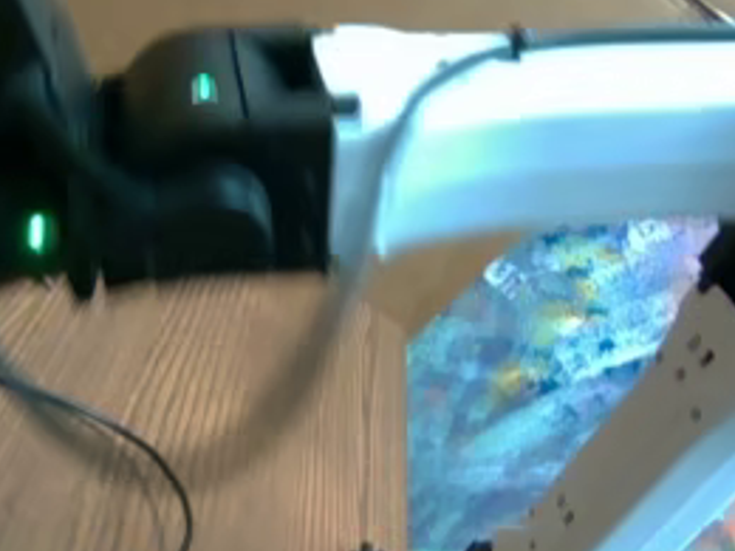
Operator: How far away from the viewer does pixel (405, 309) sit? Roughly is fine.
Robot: 1056 mm
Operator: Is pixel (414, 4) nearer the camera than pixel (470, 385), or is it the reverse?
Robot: pixel (414, 4)
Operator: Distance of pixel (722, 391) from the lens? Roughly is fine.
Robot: 387 mm
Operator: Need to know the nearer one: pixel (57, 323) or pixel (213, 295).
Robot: pixel (57, 323)
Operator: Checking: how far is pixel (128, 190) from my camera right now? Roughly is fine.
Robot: 255 mm
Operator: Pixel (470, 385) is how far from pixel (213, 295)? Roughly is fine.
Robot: 406 mm
